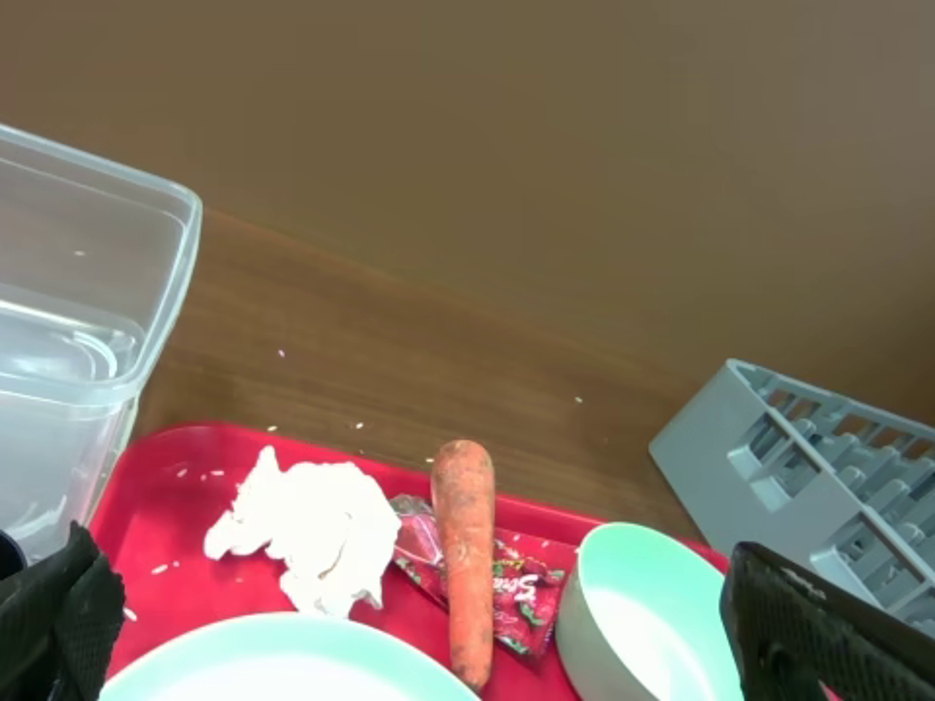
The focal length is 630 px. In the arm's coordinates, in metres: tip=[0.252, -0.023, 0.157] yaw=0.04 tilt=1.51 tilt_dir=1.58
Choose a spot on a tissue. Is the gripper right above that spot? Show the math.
Tissue: at (308, 526)
Spot straight below the gripper: below the picture
Gap right in the picture ≈ 0.009 m
Gap up in the picture ≈ 0.141 m
Picture right, in the arm's axes = (cos(yaw), sin(yaw)) = (cos(0.04), sin(0.04)) = (0.999, 0.040)
Picture up, in the arm's axes = (-sin(yaw), cos(yaw)) = (-0.040, 0.999)
Move = gap right × picture right + gap up × picture up = 0.009 × (0.999, 0.040) + 0.141 × (-0.040, 0.999) = (0.003, 0.141) m
Goal = tip + move = (0.252, -0.023) + (0.003, 0.141) = (0.255, 0.118) m
Distance to move = √(0.003² + 0.141²) = 0.141 m
Lined up (within 0.02 m)? 0.141 ≥ 0.02, so no
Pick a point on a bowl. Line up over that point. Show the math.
Bowl: at (651, 627)
Spot straight below the gripper: below the picture
Gap right in the picture ≈ 0.216 m
Gap up in the picture ≈ 0.165 m
Picture right, in the arm's axes = (cos(yaw), sin(yaw)) = (cos(0.04), sin(0.04)) = (0.999, 0.040)
Picture up, in the arm's axes = (-sin(yaw), cos(yaw)) = (-0.040, 0.999)
Move = gap right × picture right + gap up × picture up = 0.216 × (0.999, 0.040) + 0.165 × (-0.040, 0.999) = (0.209, 0.173) m
Goal = tip + move = (0.252, -0.023) + (0.209, 0.173) = (0.461, 0.150) m
Distance to move = √(0.209² + 0.173²) = 0.271 m
Lined up before moving (within 0.02 m)? 0.271 ≥ 0.02, so no
